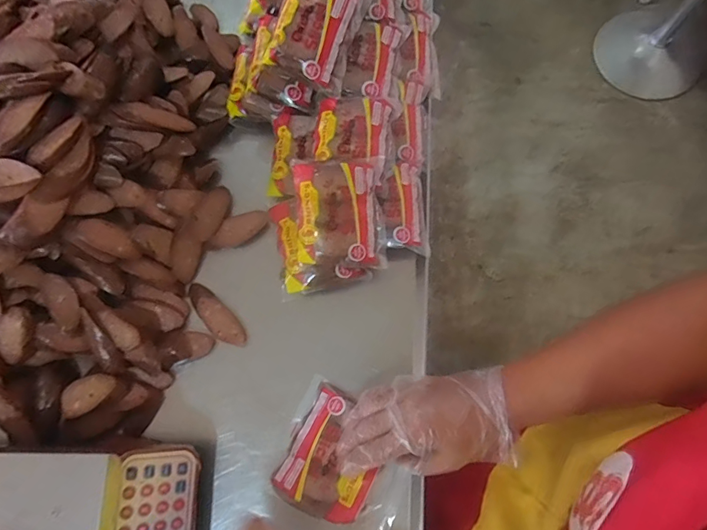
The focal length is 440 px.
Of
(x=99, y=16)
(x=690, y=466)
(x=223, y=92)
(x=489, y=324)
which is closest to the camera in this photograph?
(x=690, y=466)

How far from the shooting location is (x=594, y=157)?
1.558m

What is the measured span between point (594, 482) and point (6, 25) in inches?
33.67

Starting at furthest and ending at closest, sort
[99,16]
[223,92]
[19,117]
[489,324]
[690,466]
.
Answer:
[489,324]
[223,92]
[99,16]
[19,117]
[690,466]

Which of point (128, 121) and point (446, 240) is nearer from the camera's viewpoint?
point (128, 121)

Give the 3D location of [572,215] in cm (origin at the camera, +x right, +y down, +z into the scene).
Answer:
(74.3, -16.7, 149.9)

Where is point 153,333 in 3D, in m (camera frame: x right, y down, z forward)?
(-0.266, 0.091, 0.586)

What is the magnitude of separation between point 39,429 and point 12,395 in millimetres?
52

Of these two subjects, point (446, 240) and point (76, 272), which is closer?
point (76, 272)

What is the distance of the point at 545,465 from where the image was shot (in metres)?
0.539

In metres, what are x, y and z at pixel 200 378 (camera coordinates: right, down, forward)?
(-0.201, 0.149, 0.579)

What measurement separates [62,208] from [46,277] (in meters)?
0.087

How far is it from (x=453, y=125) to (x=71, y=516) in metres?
1.477

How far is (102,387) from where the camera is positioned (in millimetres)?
544

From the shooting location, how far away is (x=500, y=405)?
0.487 meters

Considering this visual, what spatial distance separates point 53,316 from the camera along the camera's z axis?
0.536 m

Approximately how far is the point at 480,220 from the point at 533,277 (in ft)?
0.833

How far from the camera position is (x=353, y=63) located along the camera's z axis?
608 millimetres

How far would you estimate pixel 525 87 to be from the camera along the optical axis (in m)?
1.629

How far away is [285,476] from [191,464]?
0.111 metres

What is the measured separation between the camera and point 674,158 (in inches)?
60.31

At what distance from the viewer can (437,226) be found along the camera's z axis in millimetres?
1479

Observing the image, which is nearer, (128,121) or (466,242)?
(128,121)
